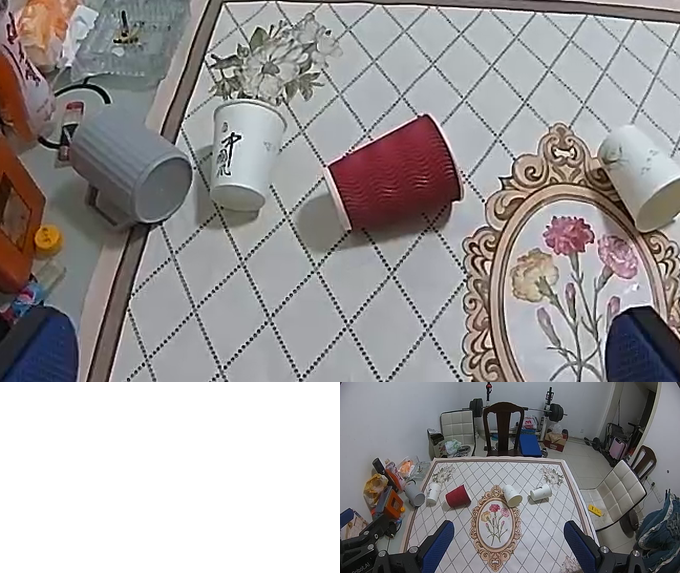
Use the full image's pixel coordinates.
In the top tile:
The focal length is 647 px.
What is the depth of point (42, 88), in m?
0.659
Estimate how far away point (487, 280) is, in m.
0.550
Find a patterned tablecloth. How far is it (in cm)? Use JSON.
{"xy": [334, 356], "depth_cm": 51.2}
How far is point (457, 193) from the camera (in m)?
0.561
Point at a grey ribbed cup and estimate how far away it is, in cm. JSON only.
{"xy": [132, 163], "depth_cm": 56.0}
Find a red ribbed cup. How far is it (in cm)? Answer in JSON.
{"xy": [393, 175], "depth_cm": 54.9}
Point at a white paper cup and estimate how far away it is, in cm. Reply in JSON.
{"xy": [244, 153], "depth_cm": 58.6}
